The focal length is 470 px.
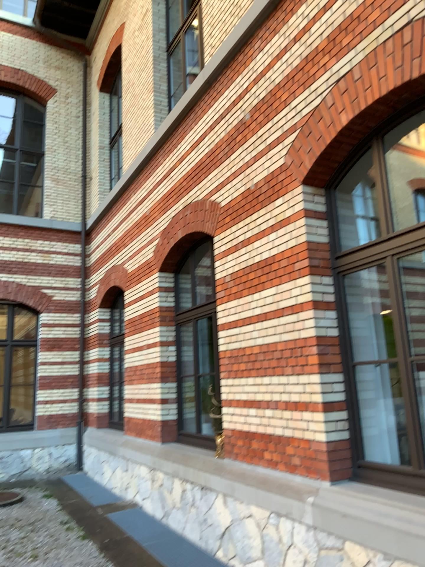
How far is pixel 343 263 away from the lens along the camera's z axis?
12.6ft

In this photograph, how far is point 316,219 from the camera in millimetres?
3885

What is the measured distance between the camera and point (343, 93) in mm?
3545

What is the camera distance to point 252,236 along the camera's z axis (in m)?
4.52

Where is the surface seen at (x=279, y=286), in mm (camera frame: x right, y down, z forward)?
(587, 72, 4086)

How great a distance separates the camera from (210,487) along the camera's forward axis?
4543 mm

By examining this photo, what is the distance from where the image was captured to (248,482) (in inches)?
162

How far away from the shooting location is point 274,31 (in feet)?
14.6

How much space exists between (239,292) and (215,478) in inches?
70.8

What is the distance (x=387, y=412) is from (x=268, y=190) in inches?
86.6

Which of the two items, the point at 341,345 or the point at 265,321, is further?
the point at 265,321

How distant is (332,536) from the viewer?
318cm

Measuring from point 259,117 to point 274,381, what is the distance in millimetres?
2521

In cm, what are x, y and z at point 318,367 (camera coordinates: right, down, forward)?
(83, 70, 363)

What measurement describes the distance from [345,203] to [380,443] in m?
2.06

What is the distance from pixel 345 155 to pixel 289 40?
1.25 m

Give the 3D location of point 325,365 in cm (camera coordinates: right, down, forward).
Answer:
(88, 68, 363)

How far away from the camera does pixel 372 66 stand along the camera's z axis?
3.30 m

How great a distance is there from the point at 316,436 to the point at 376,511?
2.37ft
